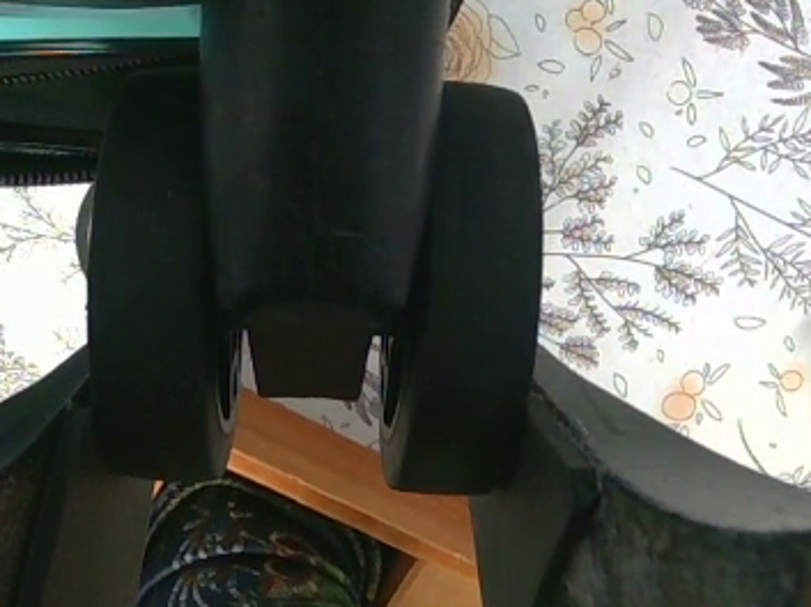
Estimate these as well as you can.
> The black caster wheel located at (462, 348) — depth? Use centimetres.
The black caster wheel located at (462, 348) sits about 10.1 centimetres away.
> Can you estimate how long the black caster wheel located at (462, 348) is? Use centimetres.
I'd say 4.9 centimetres.
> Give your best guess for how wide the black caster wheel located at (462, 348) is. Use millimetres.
Probably around 14 millimetres.
